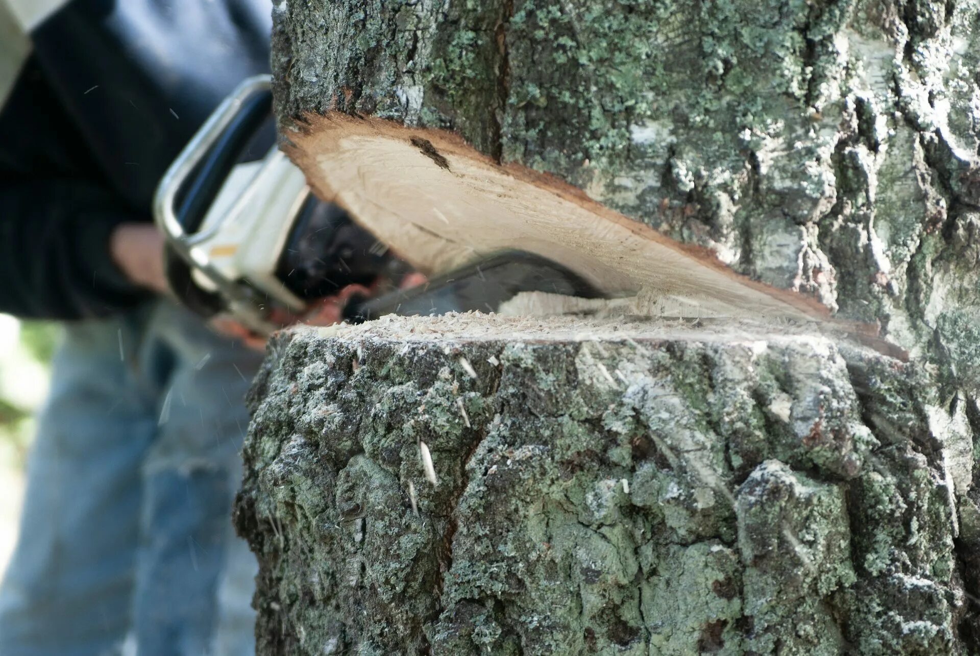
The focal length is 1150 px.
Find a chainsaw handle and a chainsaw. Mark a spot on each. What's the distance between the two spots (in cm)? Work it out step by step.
Chainsaw handle: pixel (202, 191), depth ≈ 94.0 cm
Chainsaw: pixel (303, 236), depth ≈ 92.9 cm
Difference across the image ≈ 9.2 cm
Depth difference = 94.0 - 92.9 = 1.1 cm
Distance = sqrt(difference across the image^2 + depth difference^2) = sqrt(9.2^2 + 1.1^2) = 9.3 cm
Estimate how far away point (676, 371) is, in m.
0.605
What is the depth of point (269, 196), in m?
0.931
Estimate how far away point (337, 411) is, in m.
0.648
